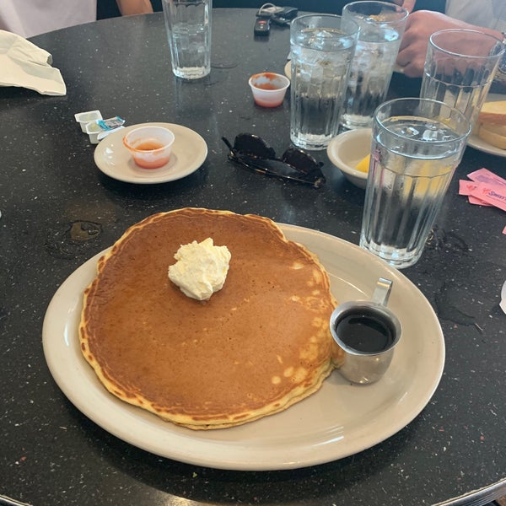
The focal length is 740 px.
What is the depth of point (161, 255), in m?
0.73
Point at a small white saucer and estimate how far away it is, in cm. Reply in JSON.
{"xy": [166, 173], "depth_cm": 86.2}
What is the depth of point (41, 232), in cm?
79.0
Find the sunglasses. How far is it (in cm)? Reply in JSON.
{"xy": [274, 164], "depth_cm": 89.7}
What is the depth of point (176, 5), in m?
1.04
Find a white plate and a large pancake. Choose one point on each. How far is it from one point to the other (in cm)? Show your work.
White plate: pixel (302, 421), depth ~ 61.5 cm
Large pancake: pixel (216, 332), depth ~ 66.1 cm
Gap across the image ~ 10.1 cm
Depth gap = 66.1 - 61.5 = 4.6 cm
Straight-line distance = sqrt(gap across the image**2 + depth gap**2) = sqrt(10.1**2 + 4.6**2) = 11.1 cm
